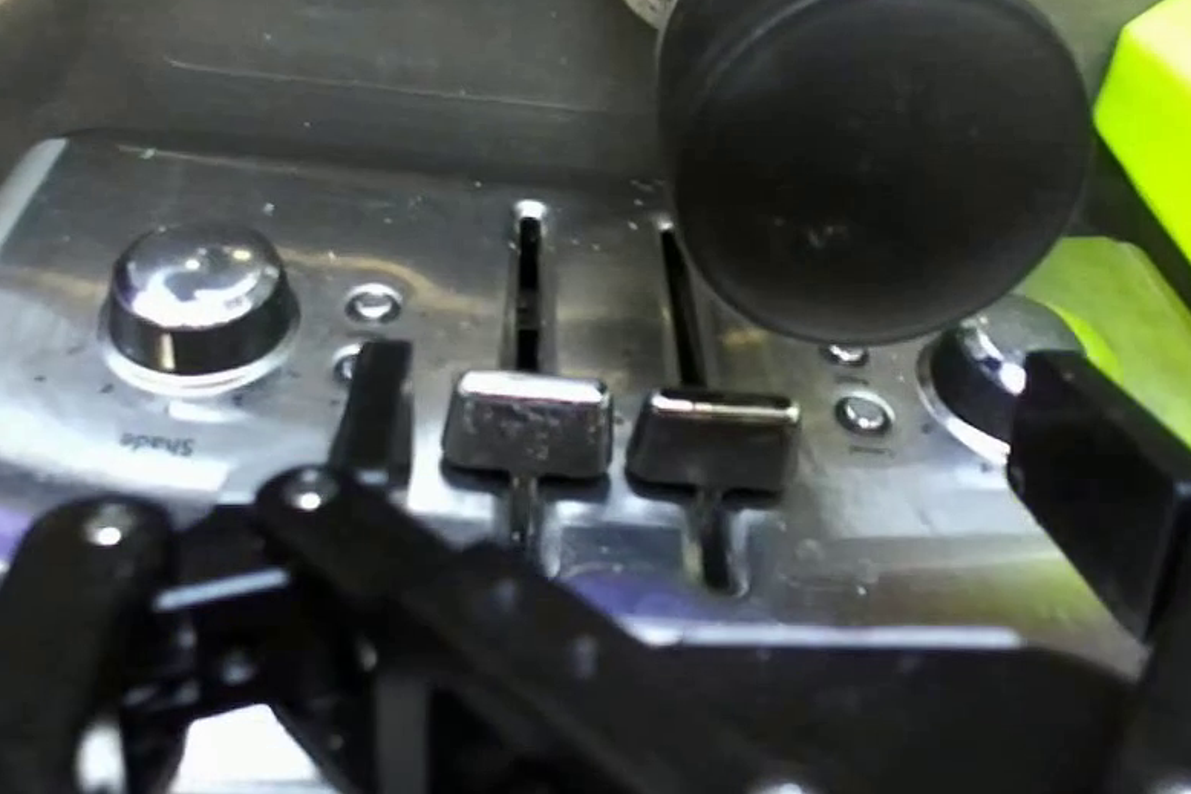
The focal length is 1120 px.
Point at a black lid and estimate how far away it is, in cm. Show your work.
Location: (874, 100)
Endpoints: (662, 135), (1089, 115)
Size in the image = √((1089 − 662)² + (135 − 115)²) = 427 px
Real size ≈ 5.5 cm
Depth = focal length × real size / size in the image = 1120 × 5.5 / 427 = 14.4 cm
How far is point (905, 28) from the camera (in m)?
0.14
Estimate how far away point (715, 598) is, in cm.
18.4
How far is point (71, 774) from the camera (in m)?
0.08
